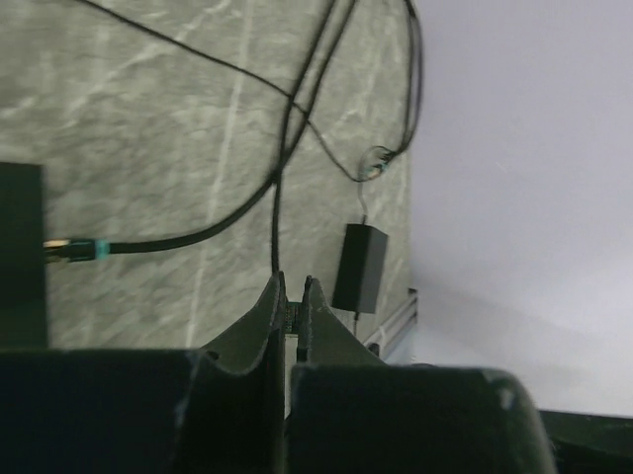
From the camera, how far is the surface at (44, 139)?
198 mm
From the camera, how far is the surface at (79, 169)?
214 mm
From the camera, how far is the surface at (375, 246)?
474 mm
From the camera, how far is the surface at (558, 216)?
574 mm
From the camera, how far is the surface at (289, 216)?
382 mm
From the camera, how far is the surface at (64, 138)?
206 mm
